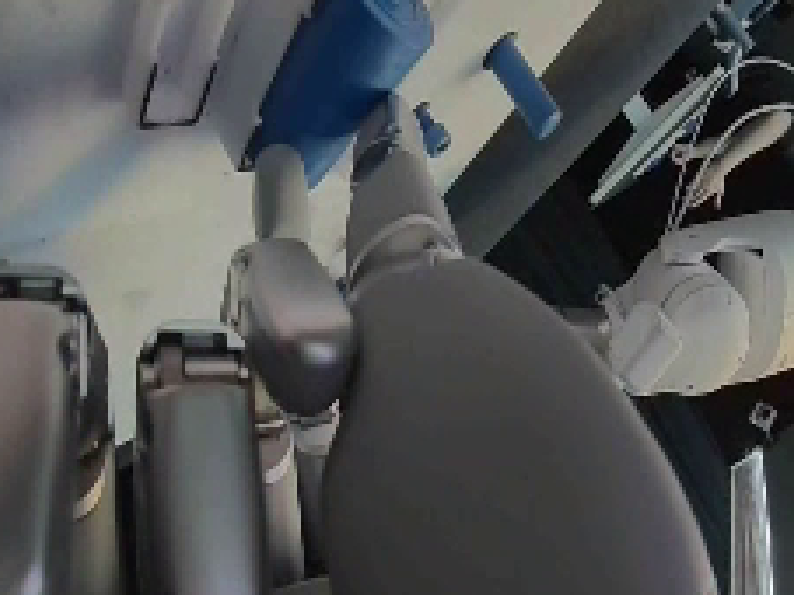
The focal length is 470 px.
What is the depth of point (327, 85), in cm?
11.9
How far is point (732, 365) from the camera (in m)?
0.30
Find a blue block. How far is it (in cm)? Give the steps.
Pixel: (344, 54)
Edge pixels: (290, 44), (387, 100)
Size in the image = sqrt((387 - 290)^2 + (100 - 44)^2) = 112 px
Real size: about 2.9 cm
Distance from the camera = focal length * real size / size in the image = 470 * 2.9 / 112 = 12.2 cm
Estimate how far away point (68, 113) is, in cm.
10.3
